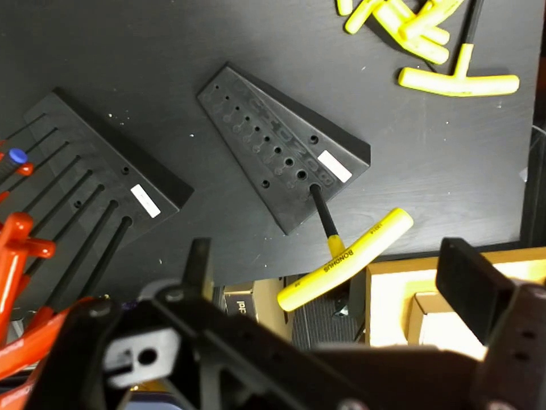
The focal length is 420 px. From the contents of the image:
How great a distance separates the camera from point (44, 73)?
0.453 meters

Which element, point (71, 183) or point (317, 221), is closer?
point (71, 183)

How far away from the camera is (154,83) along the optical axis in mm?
469

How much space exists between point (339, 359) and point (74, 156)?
45.7 cm

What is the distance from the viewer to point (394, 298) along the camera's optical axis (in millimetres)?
613

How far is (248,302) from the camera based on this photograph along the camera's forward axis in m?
0.703

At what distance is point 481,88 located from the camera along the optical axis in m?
0.481

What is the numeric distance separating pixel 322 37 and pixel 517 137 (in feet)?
0.882

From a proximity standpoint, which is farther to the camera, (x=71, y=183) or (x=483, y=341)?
(x=71, y=183)

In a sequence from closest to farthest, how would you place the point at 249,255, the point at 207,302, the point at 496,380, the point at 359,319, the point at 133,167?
the point at 496,380
the point at 207,302
the point at 133,167
the point at 249,255
the point at 359,319

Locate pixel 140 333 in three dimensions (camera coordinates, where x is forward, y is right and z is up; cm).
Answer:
(10.9, -3.5, -3.4)

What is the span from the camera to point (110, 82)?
465 mm

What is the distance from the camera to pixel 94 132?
1.491ft

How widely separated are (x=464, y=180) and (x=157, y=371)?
520mm

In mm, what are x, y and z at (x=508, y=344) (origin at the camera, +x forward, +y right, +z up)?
(92, 49, -29)

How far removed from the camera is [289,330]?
118.6cm

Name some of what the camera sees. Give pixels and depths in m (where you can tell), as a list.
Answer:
- white label strip (335, 166): 0.480 m
- black wedge-shaped rack (271, 165): 0.485 m
- black worktop (162, 51): 0.454 m
- single yellow T-handled screwdriver (344, 258)

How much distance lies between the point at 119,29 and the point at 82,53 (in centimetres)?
5.0
